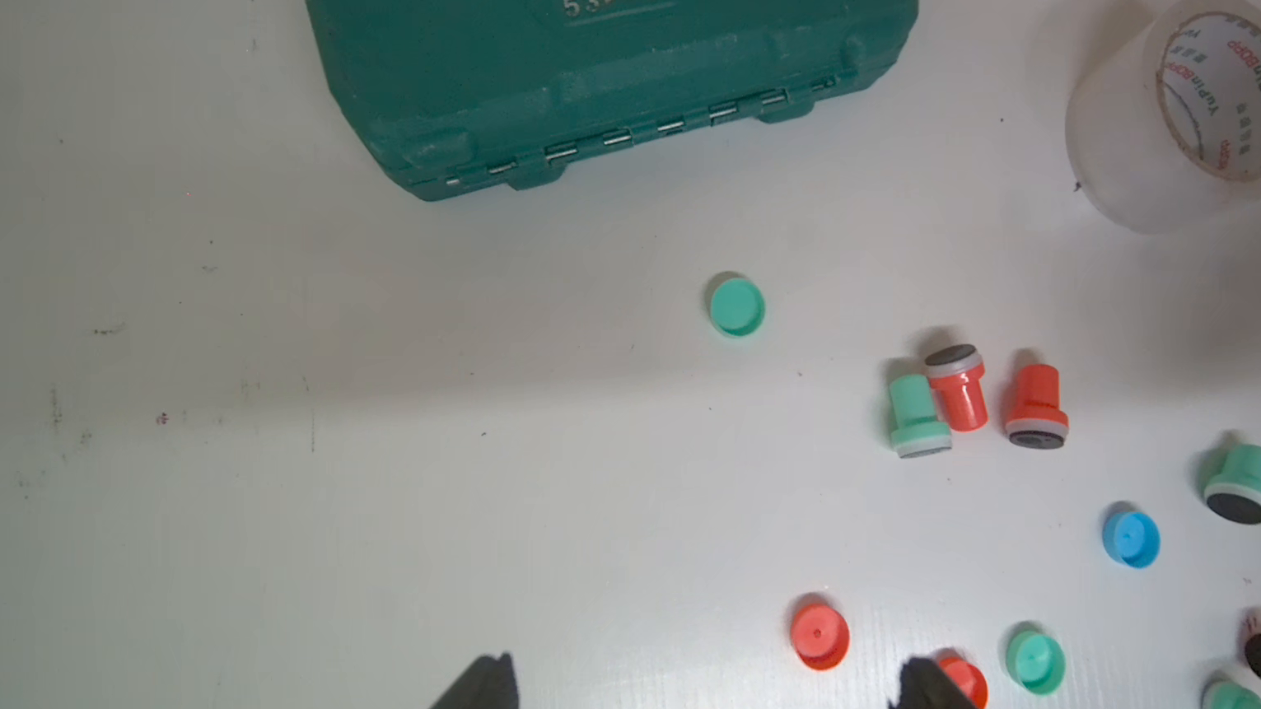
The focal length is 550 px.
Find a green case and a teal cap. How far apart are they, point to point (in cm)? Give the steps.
Green case: pixel (546, 23), depth ~ 21.2 cm
Teal cap: pixel (1034, 658), depth ~ 27.0 cm
Gap across the image ~ 33.9 cm
Depth gap = 27.0 - 21.2 = 5.8 cm
Straight-line distance = sqrt(gap across the image**2 + depth gap**2) = sqrt(33.9**2 + 5.8**2) = 34.4 cm
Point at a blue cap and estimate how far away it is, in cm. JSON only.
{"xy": [1128, 531], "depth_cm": 28.4}
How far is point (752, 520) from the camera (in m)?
0.259
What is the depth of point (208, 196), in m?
0.240
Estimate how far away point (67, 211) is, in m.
0.232
